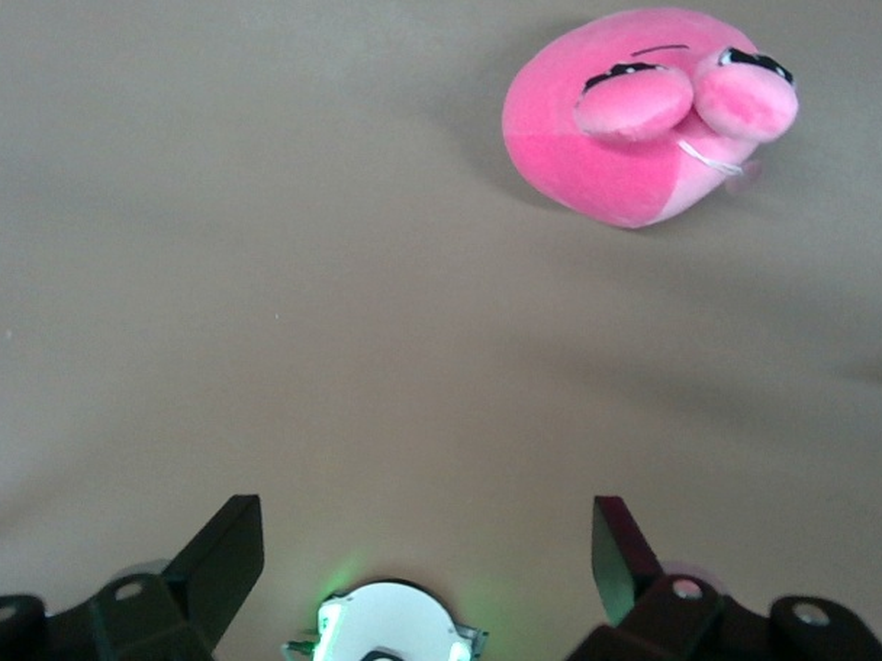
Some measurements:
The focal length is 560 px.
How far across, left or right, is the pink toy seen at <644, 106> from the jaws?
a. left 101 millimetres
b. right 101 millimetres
b. right 101 millimetres
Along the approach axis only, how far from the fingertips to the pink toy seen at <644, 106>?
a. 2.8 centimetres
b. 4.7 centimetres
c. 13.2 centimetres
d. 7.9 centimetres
c. 13.2 centimetres
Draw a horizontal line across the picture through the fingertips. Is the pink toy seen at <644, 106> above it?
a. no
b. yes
b. yes
